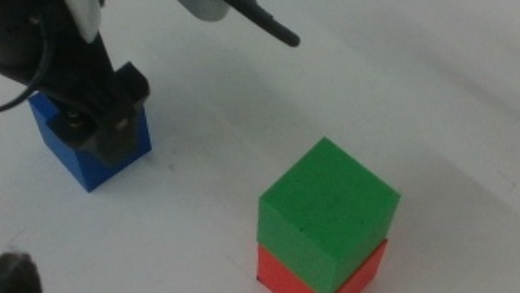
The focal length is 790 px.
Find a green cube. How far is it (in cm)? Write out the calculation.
Location: (328, 208)
Opposite edges: (283, 177), (369, 254)
Size in pixels = √((369 − 283)² + (254 − 177)²) = 115 px
Physical size ≈ 5.7 cm
Depth = focal length × physical size ÷ size in pixels = 790 × 5.7 ÷ 115 = 39.2 cm
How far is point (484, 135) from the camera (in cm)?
53.0
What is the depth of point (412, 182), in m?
0.509
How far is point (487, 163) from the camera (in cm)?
51.8
